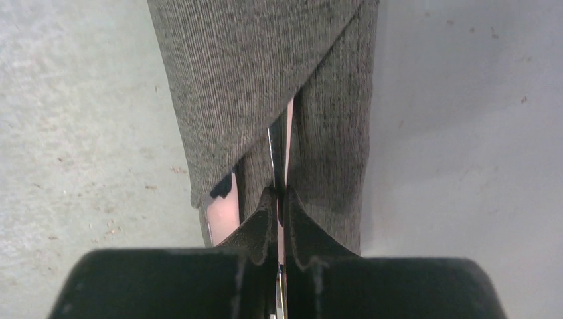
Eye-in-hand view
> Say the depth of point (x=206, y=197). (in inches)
5.6 inches
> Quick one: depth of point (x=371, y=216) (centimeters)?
20.9 centimeters
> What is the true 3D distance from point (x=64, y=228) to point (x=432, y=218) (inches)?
9.8 inches
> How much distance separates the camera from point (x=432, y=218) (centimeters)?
22.7 centimeters
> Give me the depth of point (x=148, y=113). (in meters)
0.134 meters
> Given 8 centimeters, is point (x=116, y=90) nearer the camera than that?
No
